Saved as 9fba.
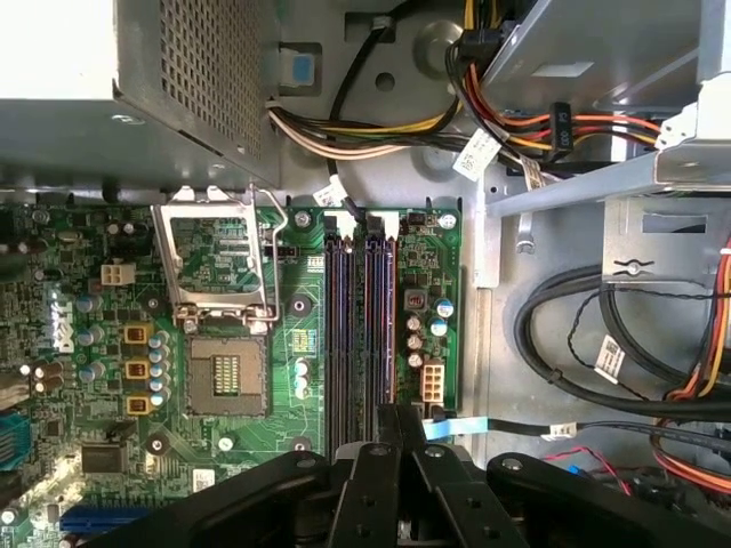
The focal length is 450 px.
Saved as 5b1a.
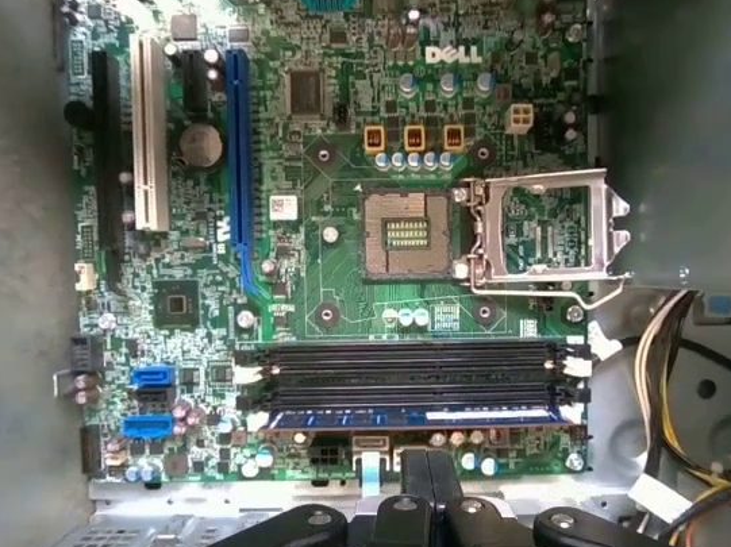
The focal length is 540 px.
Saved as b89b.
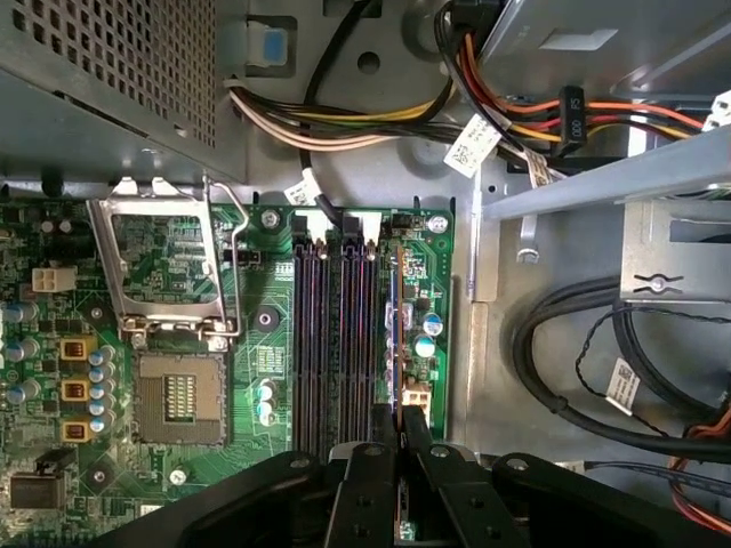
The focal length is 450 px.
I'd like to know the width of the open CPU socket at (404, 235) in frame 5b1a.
40 mm.
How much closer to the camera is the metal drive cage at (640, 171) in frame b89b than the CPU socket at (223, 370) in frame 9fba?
150 mm.
